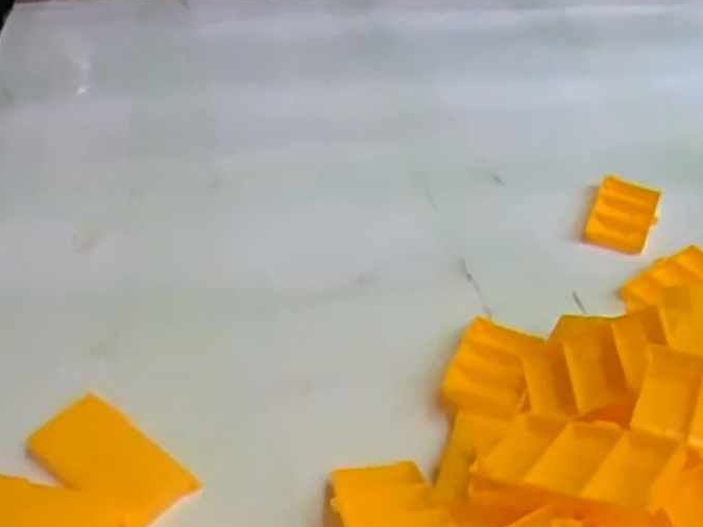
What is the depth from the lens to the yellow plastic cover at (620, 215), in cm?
47.2
